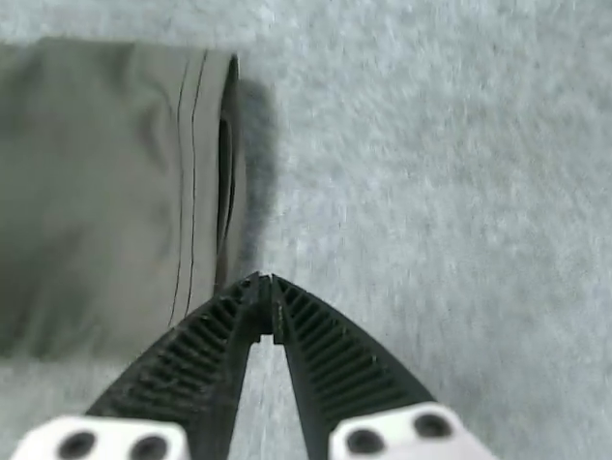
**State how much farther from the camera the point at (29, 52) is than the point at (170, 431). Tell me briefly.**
The point at (29, 52) is 14.1 cm farther back.

